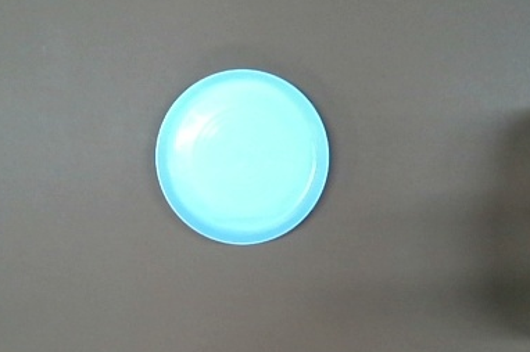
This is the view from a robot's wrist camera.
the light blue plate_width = 184 millimetres
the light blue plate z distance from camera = 580 millimetres
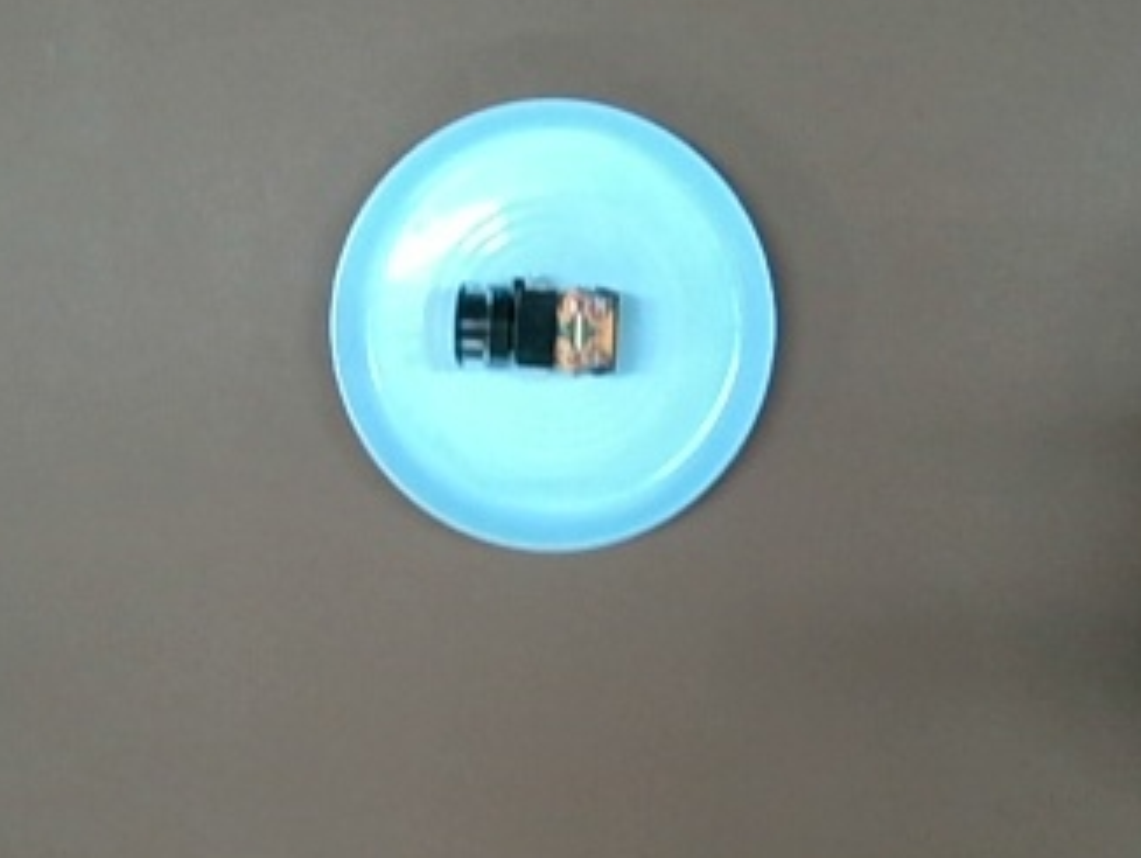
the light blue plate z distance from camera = 563 millimetres
